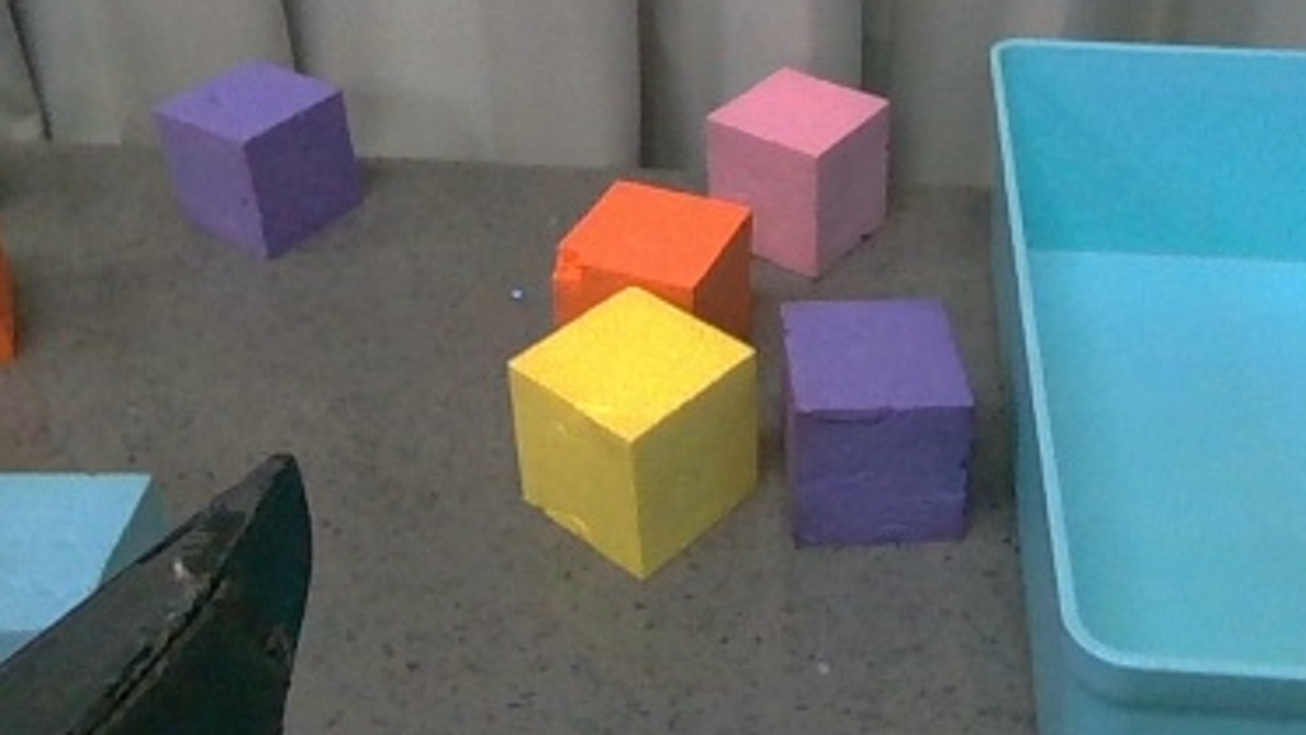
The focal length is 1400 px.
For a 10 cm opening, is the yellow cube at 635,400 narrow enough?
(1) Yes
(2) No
1

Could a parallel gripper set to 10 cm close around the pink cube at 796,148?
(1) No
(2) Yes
2

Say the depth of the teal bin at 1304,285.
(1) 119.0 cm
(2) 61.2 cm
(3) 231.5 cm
2

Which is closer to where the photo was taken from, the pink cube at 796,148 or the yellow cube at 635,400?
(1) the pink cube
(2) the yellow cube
2

